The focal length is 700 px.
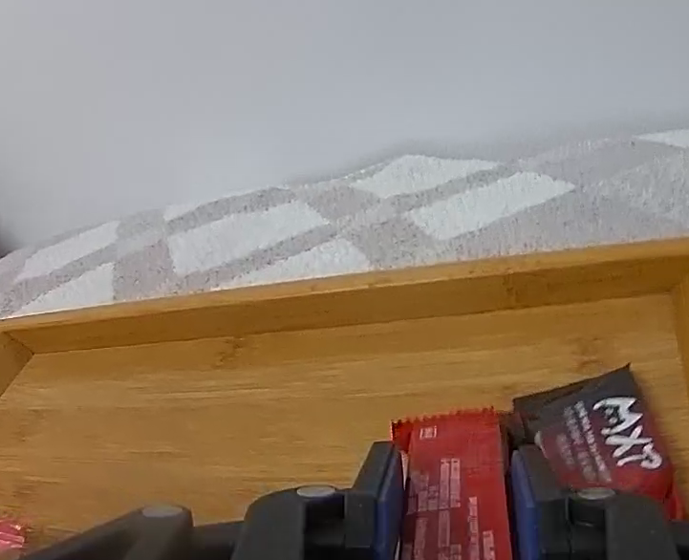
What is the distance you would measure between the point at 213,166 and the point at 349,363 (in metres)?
0.350

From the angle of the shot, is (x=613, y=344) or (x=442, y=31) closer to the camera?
(x=613, y=344)

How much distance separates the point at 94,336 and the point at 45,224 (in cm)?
37.3

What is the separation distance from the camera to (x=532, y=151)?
0.491m

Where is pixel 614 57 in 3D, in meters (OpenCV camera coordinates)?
(0.179, -0.152, 0.440)

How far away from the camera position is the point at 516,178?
408mm

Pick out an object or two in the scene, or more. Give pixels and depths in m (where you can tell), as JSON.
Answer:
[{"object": "red bar", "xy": [456, 519]}, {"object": "black packet", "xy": [599, 438], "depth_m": 0.171}]

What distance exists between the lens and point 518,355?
0.754ft

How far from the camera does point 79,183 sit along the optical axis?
608 mm

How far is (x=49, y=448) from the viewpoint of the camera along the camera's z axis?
0.873ft

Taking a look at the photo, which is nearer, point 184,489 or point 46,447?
point 184,489

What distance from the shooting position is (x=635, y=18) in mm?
422

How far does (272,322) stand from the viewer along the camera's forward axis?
28.6 cm

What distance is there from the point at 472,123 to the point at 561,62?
0.078 m

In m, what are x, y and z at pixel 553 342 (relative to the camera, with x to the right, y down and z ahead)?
(0.069, 0.021, 0.229)

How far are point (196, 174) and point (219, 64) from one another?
0.098 meters

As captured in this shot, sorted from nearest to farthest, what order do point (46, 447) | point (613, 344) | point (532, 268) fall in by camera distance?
point (613, 344), point (532, 268), point (46, 447)

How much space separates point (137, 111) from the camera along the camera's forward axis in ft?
1.821
